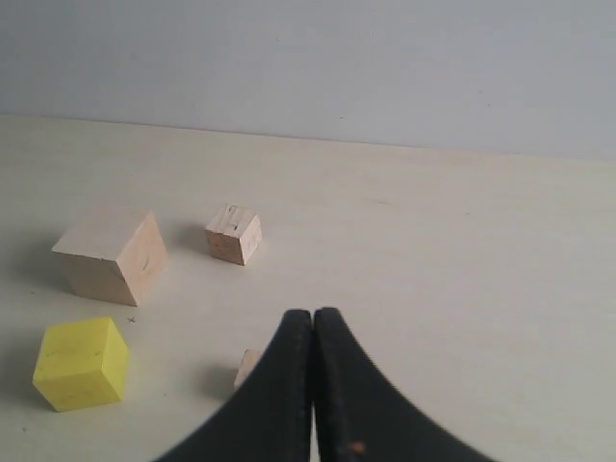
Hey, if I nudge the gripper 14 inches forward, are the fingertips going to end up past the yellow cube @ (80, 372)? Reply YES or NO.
YES
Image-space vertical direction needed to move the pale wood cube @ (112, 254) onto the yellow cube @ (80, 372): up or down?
down
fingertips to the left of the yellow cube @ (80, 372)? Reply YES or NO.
NO
